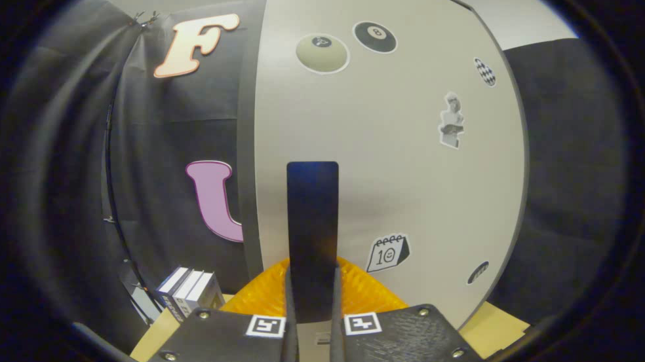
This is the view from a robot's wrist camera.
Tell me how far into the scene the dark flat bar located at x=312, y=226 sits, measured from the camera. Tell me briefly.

About 12 centimeters.

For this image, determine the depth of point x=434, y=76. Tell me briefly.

About 15 centimeters from the camera.

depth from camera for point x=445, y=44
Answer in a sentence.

That's 16 centimeters.

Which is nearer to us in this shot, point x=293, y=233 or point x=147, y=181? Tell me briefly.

Point x=293, y=233.

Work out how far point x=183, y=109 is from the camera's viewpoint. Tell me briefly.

Looks like 39 centimeters.

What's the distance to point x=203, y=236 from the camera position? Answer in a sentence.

It's 43 centimeters away.

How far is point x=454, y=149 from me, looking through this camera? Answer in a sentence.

Point x=454, y=149 sits about 17 centimeters away.

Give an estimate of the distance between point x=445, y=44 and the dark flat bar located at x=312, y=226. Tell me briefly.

Looks like 25 centimeters.

